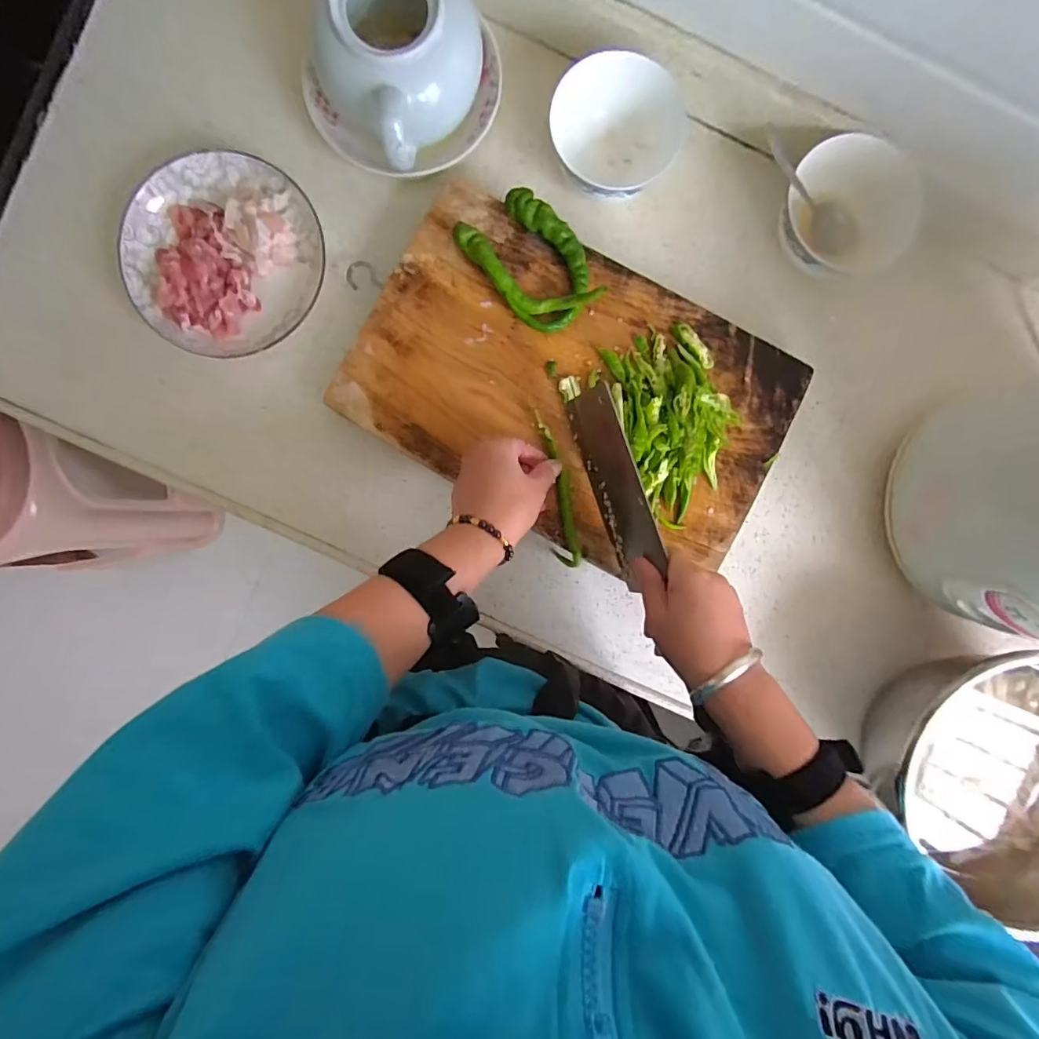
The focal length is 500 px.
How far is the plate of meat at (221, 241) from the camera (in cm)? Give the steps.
Opposite edges: (116, 251), (325, 251)
True span ≈ 18.9 cm
Apparent span = 325 - 116 = 209 px
Distance from the camera = focal length · true span / apparent span = 500 · 18.9 / 209 = 45.2 cm
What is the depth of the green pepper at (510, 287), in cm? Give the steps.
Opposite edges: (453, 229), (595, 299)
True span ≈ 13.6 cm
Apparent span = √((595 - 453)² + (299 - 229)²) = 158 px
Distance from the camera = focal length · true span / apparent span = 500 · 13.6 / 158 = 43.0 cm
